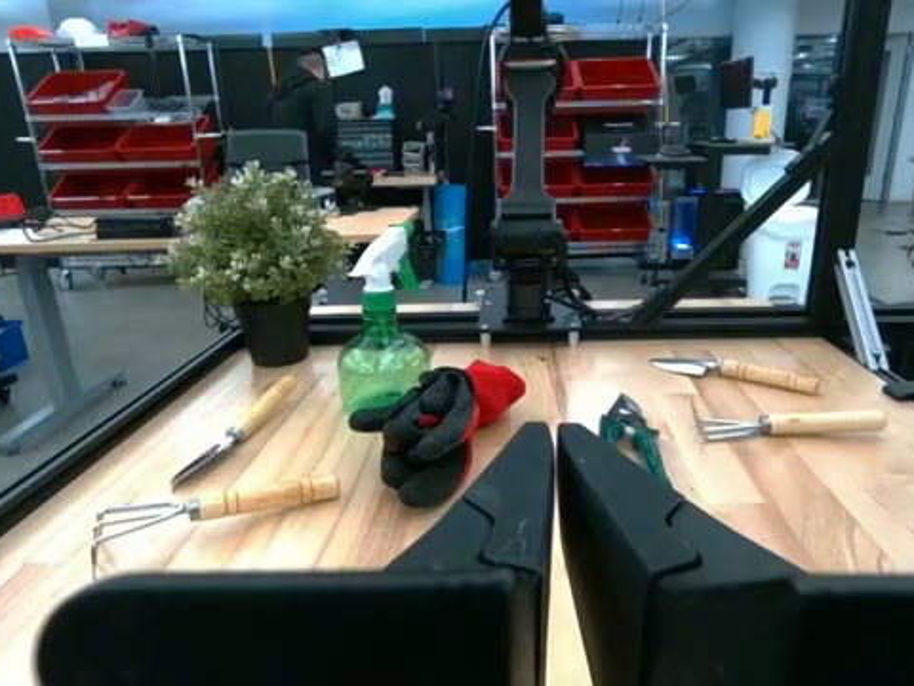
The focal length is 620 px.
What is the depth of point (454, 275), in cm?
428.2
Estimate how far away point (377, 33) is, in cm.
460.4
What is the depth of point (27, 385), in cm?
292.9
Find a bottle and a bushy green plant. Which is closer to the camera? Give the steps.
Bottle: at (383, 359), depth ≈ 52.0 cm
Bushy green plant: at (256, 254), depth ≈ 61.7 cm
Comparison: 52.0 < 61.7
Closer to the camera: bottle
